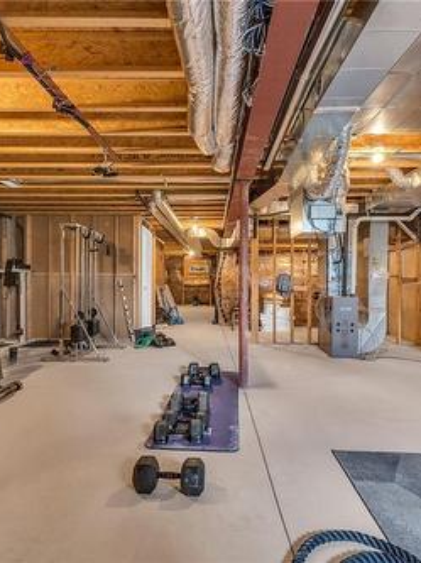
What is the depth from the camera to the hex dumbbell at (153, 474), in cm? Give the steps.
Edge pixels: (131, 474), (205, 477)
Actual size parallel to the image plane ≈ 37.0 cm
Size in pixels = √((205 - 131)² + (477 - 474)²) = 74 px
Focal length ≈ 350 px
Depth = focal length × actual size / size in pixels = 350 × 37.0 / 74 = 175.0 cm
